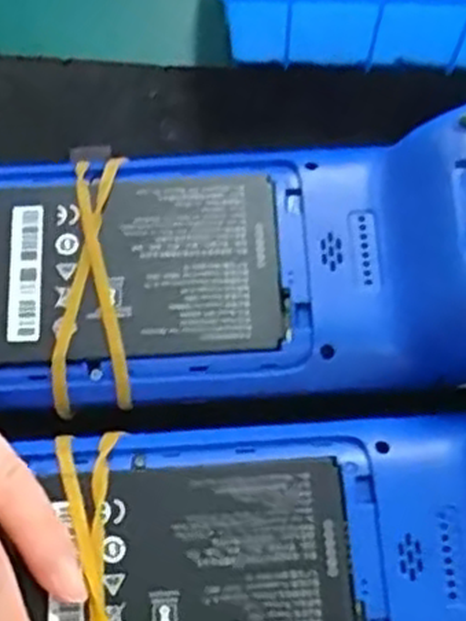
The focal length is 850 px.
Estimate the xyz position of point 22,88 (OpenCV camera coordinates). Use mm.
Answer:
(-74, -79, 304)

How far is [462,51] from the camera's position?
0.995ft

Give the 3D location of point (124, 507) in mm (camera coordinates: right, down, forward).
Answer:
(-30, 55, 240)

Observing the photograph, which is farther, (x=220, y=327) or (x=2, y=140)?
(x=2, y=140)

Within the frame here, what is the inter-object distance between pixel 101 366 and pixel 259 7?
0.126m

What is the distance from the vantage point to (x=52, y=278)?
26.4cm

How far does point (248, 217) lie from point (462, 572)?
122 millimetres

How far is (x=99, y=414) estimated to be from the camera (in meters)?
0.263

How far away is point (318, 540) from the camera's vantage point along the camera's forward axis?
0.237m

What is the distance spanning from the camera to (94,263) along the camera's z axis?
0.263 m

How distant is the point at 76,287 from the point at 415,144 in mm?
112

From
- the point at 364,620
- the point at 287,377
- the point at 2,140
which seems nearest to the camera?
the point at 364,620

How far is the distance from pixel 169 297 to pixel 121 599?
88 millimetres

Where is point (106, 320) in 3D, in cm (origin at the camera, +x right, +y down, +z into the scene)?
(-3.8, 0.3, 25.9)

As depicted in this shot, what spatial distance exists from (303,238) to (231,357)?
0.043m

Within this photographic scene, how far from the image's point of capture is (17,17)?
0.375 m

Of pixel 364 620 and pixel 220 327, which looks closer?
pixel 364 620

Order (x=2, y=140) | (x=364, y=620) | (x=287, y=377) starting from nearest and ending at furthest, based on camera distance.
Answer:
(x=364, y=620), (x=287, y=377), (x=2, y=140)

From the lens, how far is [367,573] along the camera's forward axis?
0.234 meters

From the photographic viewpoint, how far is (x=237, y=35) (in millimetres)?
295

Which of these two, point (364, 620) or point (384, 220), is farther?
point (384, 220)

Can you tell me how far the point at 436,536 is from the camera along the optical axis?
0.234 meters

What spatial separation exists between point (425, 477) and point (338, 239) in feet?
0.248
